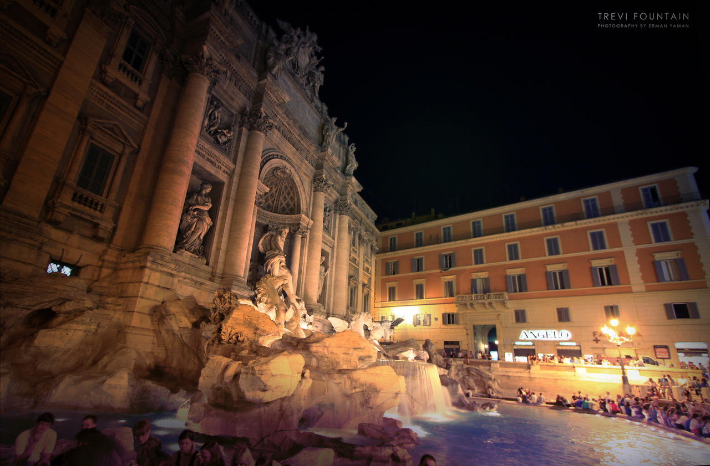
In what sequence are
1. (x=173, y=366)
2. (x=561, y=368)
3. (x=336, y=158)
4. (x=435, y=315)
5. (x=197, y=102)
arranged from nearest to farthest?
1. (x=173, y=366)
2. (x=197, y=102)
3. (x=561, y=368)
4. (x=336, y=158)
5. (x=435, y=315)

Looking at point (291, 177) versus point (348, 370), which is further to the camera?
point (291, 177)

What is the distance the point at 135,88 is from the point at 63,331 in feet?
25.1

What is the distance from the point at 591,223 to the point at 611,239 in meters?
1.53

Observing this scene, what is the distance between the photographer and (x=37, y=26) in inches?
352

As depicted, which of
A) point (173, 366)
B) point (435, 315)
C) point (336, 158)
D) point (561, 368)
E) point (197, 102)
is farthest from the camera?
point (435, 315)

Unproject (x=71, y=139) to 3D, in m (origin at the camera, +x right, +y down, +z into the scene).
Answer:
(-7.59, -2.49, 9.47)

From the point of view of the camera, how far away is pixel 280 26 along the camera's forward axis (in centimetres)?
1816

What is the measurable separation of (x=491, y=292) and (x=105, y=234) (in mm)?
24232

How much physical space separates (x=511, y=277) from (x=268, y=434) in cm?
2383

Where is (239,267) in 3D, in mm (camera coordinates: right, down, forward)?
(-4208, 1278, 12945)

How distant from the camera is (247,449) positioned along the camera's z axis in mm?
3881

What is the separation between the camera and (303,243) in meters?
19.3

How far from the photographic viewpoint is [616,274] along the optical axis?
22.3 meters

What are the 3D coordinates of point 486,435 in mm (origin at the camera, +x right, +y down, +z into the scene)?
(3042, 4708, 8211)

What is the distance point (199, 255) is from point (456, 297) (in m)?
20.3

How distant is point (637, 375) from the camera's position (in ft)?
54.5

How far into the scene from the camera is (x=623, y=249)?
73.7ft

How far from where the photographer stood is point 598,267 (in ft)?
75.5

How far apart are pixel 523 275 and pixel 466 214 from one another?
6.93 meters

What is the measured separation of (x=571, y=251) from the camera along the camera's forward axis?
24.3m

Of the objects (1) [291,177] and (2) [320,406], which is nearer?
(2) [320,406]

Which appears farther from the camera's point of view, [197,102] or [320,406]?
[197,102]
